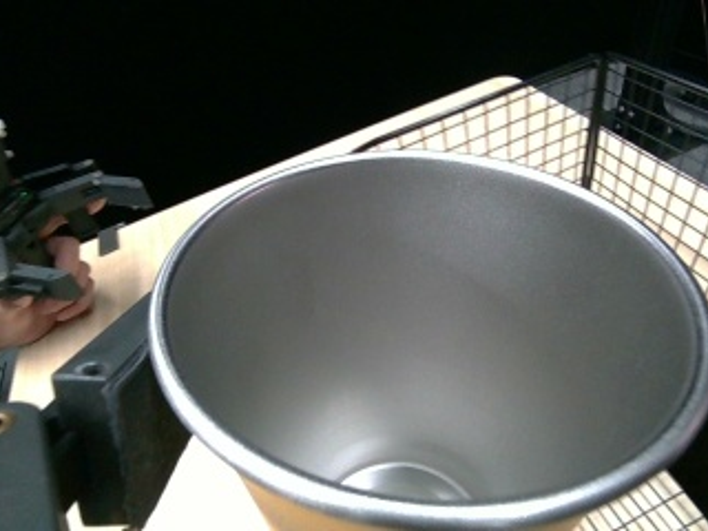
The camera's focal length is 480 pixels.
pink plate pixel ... not found
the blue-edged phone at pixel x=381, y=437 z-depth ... no blue-edged phone in this image
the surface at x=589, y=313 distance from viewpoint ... 9.0 cm
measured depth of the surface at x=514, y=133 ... 49.7 cm
